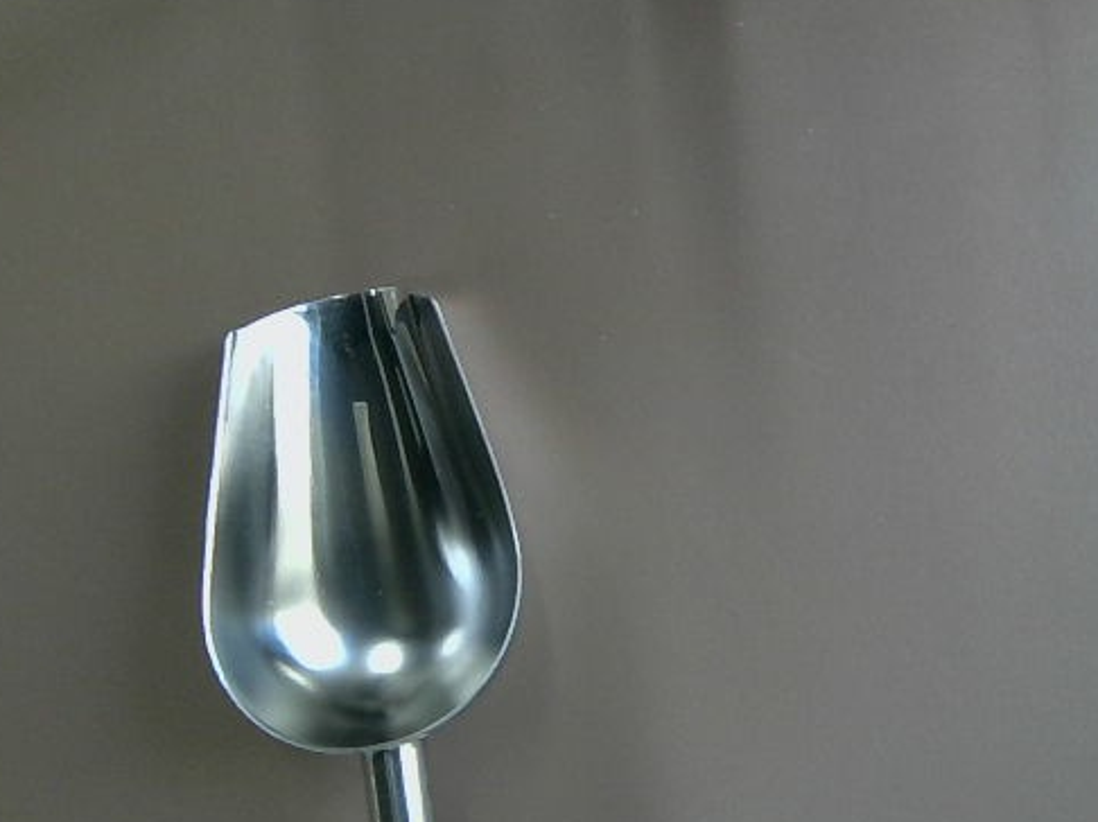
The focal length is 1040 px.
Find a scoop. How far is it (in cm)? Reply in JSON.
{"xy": [362, 567], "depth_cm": 31.9}
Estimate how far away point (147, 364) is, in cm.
35.3
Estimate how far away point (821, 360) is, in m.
0.34
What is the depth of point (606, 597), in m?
0.34
